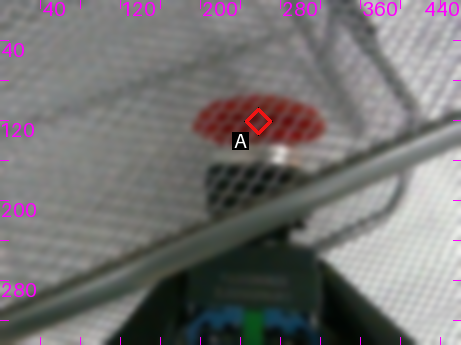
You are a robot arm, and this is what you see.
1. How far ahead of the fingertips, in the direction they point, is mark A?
About 0.7 centimeters.
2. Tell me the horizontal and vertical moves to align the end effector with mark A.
0.2 centimeters right and 4.1 centimeters up.
